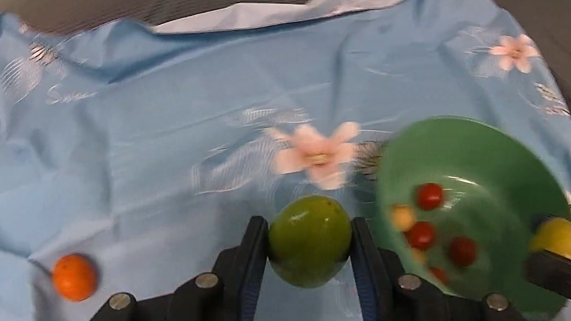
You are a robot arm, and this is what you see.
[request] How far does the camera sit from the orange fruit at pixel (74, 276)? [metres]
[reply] 0.168 m from the camera.
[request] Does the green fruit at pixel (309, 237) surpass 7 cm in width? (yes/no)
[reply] no
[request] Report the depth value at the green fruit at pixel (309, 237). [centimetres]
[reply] About 10.1 cm from the camera.
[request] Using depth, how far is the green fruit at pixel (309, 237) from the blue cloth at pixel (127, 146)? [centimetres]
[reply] The distance is about 29.2 cm.
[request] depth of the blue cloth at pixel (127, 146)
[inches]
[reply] About 11.7 in from the camera.
